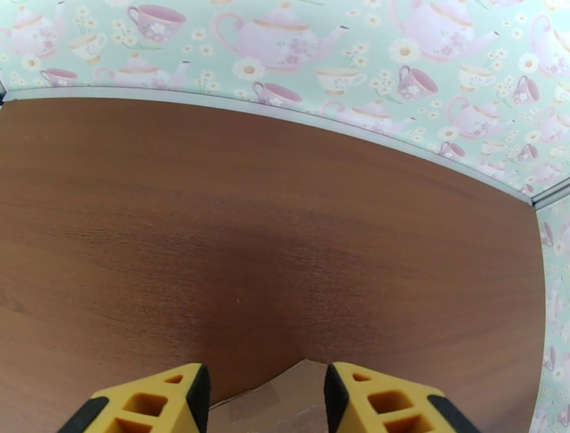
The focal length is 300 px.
- Which side of the teacup wallpaper seen at (464, 80) is its near side to the gripper, left or right, as the camera sees it?
- Left.
- Swinging the camera left or right: which one points it more at the teacup wallpaper seen at (464, 80)?
- Right.
